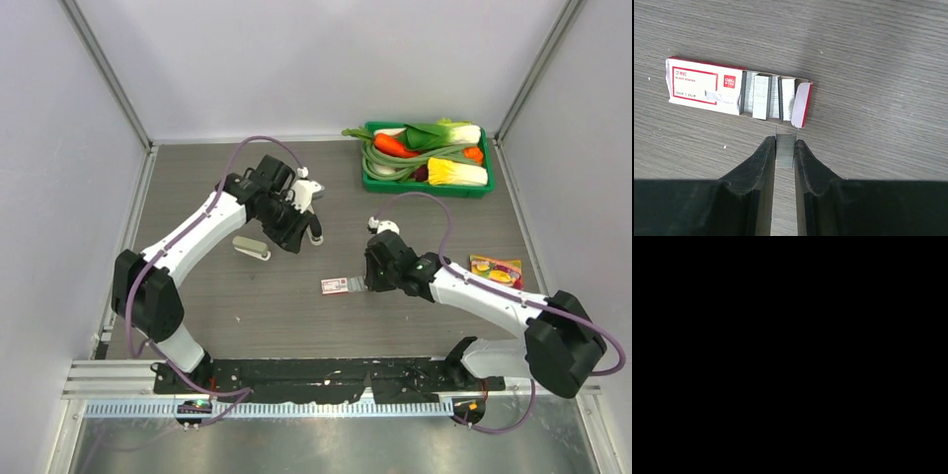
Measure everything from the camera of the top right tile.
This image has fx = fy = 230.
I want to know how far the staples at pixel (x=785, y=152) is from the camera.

14.6 centimeters.

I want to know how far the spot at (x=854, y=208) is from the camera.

3.2 centimeters.

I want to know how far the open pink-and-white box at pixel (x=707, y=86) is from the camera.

18.6 centimeters.

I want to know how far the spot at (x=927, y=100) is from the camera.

17.1 centimeters.

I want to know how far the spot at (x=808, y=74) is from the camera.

18.1 centimeters.

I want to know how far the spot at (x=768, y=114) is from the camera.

18.9 centimeters.

